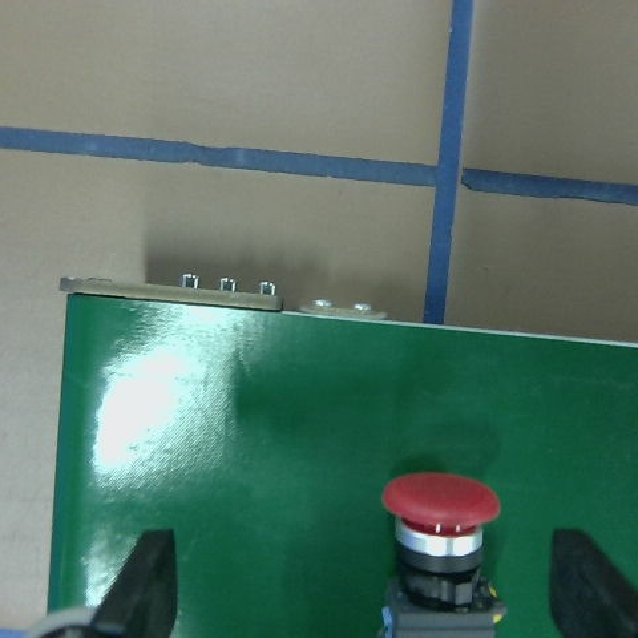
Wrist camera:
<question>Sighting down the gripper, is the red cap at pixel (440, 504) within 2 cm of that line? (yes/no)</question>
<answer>no</answer>
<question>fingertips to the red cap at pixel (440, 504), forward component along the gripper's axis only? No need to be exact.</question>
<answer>5 cm</answer>
